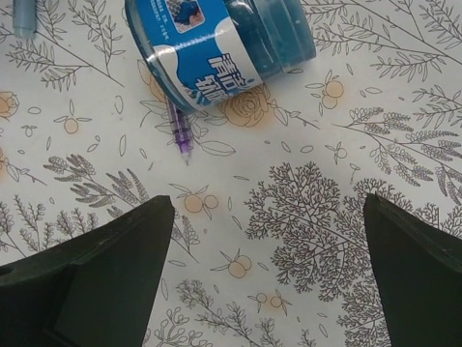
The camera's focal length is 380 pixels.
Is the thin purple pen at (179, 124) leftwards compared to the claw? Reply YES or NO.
YES
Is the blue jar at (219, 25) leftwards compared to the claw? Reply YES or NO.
YES
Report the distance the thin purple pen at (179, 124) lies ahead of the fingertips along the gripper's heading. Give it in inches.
The thin purple pen at (179, 124) lies ahead of the gripper tips, along the gripper axis, by 2.9 inches.
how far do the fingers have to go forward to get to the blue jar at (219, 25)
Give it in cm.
In the pointing direction, the distance still to close between the jaws and the blue jar at (219, 25) is 6.0 centimeters.
